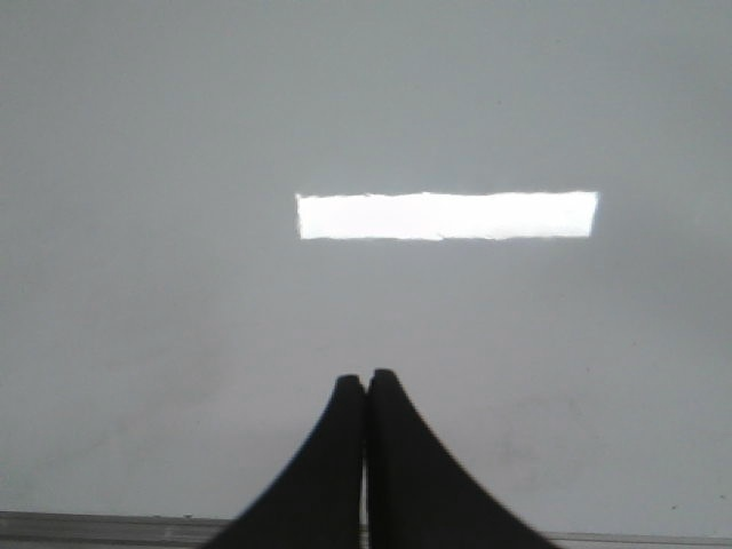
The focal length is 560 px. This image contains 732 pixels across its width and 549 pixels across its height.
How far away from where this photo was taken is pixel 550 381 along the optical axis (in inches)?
10.41

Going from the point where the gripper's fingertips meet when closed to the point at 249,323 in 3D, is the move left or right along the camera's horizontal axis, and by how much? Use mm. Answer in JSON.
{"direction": "left", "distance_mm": 61}

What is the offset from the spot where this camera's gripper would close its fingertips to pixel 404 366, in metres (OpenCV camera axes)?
(0.016, 0.018, 0.153)

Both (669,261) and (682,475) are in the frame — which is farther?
(669,261)

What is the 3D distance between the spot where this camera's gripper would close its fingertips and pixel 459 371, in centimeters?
15.8

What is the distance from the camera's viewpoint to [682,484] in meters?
0.247

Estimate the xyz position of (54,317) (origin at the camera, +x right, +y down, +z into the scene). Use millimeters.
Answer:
(-162, 28, 288)

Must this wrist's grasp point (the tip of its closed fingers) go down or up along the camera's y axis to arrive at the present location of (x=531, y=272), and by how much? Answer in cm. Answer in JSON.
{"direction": "up", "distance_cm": 2.7}

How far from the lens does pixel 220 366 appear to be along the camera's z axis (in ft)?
0.902

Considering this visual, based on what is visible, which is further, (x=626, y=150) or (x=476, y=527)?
(x=626, y=150)

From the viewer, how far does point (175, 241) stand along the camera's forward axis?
0.299m

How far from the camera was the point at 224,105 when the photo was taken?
1.066 feet

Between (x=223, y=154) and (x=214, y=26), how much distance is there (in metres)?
0.088

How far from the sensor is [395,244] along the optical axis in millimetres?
292

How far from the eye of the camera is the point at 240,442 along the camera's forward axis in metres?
0.262

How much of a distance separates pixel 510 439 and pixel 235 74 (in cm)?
25.0

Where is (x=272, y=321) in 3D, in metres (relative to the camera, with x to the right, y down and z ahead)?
(-0.049, 0.030, 0.281)

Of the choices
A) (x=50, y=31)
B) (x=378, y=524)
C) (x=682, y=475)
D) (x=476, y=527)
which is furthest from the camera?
(x=50, y=31)

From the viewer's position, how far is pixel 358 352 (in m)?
0.273

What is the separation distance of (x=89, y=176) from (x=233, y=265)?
10.1 cm

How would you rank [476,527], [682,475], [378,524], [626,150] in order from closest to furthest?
[476,527], [378,524], [682,475], [626,150]

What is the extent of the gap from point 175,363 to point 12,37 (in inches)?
9.47

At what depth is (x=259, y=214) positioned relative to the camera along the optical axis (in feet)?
0.989

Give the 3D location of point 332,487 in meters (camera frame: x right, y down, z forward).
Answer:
(-0.005, 0.030, 0.074)

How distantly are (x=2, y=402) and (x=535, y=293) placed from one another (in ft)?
0.873

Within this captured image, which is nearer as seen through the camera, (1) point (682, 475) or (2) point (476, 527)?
(2) point (476, 527)

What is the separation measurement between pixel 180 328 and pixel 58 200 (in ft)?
0.347
